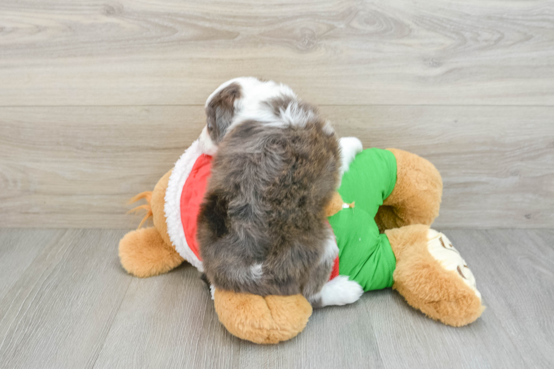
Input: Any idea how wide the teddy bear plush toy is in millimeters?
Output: 235
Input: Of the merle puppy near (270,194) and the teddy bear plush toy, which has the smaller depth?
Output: merle puppy
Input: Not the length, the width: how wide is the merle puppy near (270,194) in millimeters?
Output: 138
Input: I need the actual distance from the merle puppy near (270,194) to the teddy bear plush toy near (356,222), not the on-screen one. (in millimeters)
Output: 132
